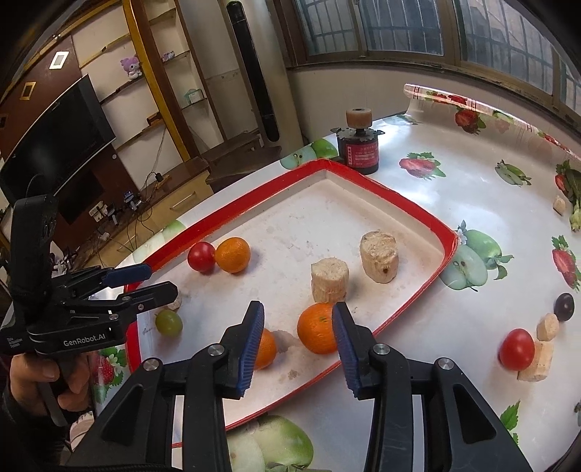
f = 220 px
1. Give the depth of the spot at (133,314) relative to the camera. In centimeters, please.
Around 12.3 centimeters.
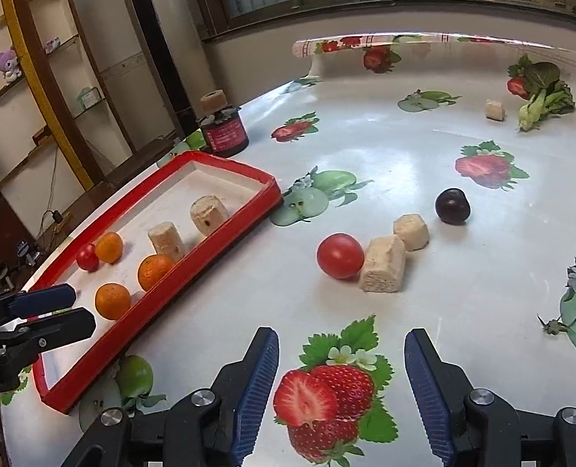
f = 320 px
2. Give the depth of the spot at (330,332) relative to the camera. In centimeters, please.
Around 19.8 centimeters.
